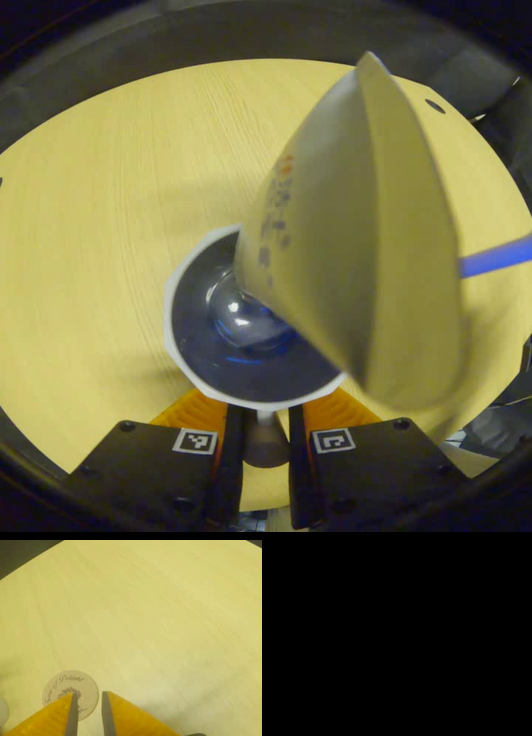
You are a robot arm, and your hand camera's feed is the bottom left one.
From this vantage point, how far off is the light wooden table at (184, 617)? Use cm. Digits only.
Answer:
31.5
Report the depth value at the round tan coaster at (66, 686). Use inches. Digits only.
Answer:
11.4
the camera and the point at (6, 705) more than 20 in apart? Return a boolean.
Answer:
false
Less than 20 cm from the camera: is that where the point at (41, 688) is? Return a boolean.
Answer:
false
